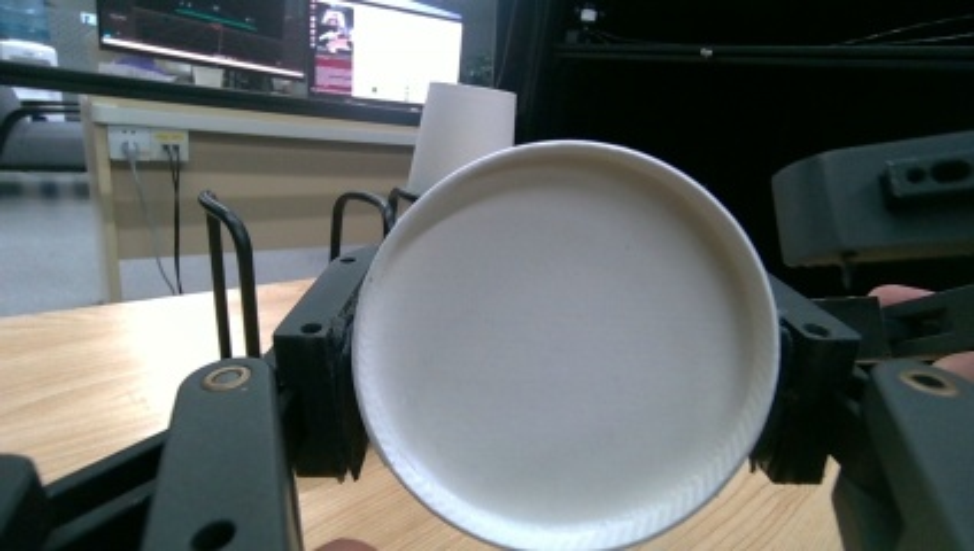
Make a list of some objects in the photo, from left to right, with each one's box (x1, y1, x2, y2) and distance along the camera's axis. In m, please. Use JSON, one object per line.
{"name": "black chair", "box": [0, 87, 87, 172], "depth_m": 2.610}
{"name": "computer monitor", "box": [96, 0, 308, 80], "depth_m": 1.709}
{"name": "power outlet", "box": [108, 126, 188, 163], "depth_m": 1.237}
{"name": "computer monitor", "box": [308, 0, 464, 108], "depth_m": 1.964}

